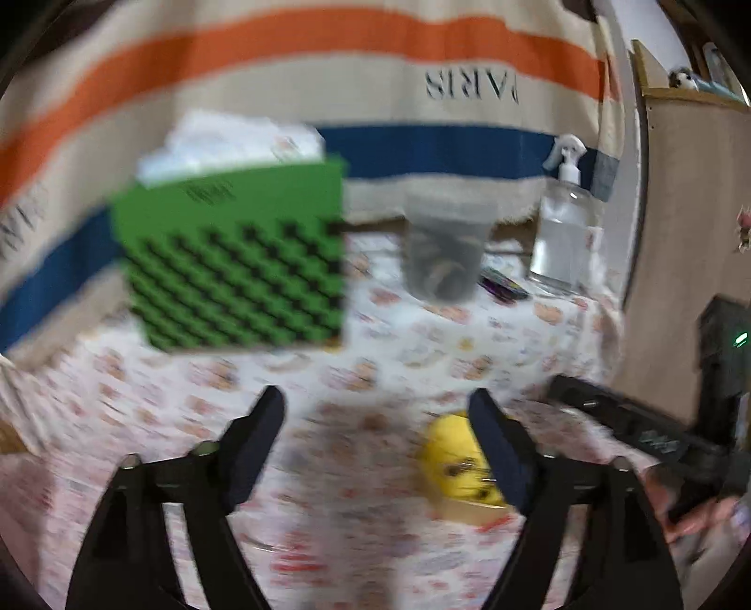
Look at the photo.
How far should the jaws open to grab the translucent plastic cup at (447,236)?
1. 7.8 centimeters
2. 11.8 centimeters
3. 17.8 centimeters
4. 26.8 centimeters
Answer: 1. 7.8 centimeters
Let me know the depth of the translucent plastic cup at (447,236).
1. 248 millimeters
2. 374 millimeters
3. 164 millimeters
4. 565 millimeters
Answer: 1. 248 millimeters
